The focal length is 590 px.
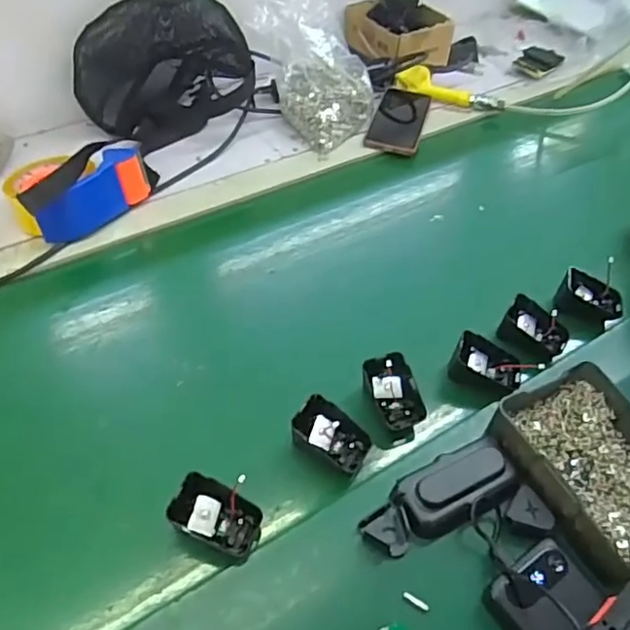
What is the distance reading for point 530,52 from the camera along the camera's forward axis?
105.3cm

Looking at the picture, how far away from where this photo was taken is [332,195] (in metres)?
0.772

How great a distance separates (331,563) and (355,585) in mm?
24

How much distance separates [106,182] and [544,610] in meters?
0.611

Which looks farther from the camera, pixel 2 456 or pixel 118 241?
pixel 118 241

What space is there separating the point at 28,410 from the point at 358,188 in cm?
48.3

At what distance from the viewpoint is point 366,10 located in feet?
3.387

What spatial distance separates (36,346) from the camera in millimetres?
643

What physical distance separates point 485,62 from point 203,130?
0.549 m

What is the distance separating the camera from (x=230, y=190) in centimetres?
77.7

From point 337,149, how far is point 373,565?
578mm

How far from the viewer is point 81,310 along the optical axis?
0.665 metres

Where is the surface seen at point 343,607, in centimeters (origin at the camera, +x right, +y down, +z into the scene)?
(2.1, 21.6, 43.2)

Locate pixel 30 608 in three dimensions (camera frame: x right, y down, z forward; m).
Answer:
(-0.291, 0.300, 0.599)

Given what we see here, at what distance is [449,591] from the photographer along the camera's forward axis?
445mm

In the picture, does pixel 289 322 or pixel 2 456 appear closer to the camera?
pixel 2 456

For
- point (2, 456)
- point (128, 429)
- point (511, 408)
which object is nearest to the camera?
point (511, 408)

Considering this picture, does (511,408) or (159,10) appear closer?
(511,408)

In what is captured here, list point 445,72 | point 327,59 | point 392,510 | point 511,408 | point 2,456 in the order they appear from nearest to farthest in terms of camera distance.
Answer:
point 392,510
point 511,408
point 2,456
point 327,59
point 445,72

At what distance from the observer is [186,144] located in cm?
84.2

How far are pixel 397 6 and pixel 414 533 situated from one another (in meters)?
0.909

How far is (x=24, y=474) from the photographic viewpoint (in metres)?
0.624

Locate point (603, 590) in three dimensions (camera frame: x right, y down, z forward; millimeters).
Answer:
(216, 207, 439)
